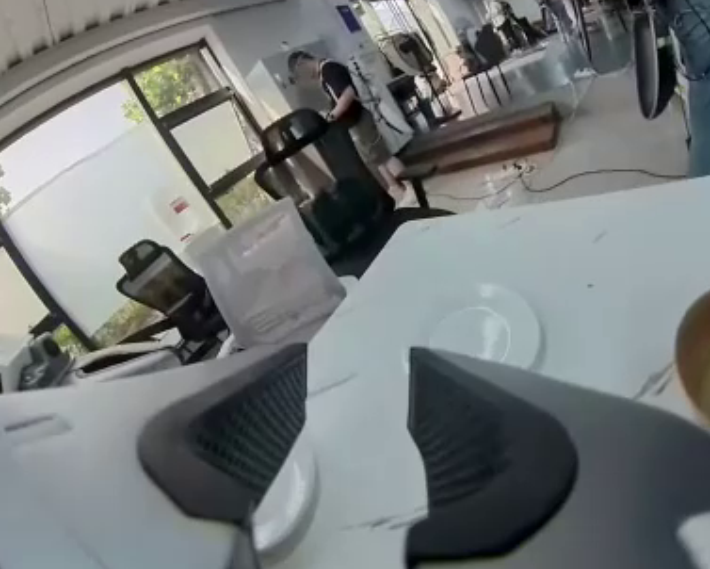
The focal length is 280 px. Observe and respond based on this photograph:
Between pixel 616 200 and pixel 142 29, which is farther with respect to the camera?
pixel 142 29

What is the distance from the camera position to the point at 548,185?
5.046 ft

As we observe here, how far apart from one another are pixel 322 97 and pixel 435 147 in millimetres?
1276

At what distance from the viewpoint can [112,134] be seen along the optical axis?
187.0 centimetres

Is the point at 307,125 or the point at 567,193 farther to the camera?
the point at 567,193

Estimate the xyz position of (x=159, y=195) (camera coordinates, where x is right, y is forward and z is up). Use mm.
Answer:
(-1523, 1871, 613)

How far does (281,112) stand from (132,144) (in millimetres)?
1462

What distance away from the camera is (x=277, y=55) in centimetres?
203.3

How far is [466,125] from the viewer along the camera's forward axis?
250.7 centimetres

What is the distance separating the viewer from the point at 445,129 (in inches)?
109.22

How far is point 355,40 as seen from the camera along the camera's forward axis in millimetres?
3023

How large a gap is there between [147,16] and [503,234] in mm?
3238

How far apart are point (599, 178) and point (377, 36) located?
411.3 centimetres

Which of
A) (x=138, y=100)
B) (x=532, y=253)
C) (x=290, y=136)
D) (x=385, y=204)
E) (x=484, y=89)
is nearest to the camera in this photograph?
(x=532, y=253)

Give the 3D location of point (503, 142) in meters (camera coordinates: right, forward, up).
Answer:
(1.314, 2.079, 1.178)

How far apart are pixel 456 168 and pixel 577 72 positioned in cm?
153.0

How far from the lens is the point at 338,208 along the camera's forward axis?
4.297ft

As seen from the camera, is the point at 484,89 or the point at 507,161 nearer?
the point at 507,161

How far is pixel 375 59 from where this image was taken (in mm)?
3272

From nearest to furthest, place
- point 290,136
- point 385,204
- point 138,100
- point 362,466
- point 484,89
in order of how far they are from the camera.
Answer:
point 362,466 → point 290,136 → point 385,204 → point 138,100 → point 484,89

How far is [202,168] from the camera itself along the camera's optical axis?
2473 mm

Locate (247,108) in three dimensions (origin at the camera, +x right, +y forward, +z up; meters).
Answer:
(-1.194, 2.559, 1.841)

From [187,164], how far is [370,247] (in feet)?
7.178
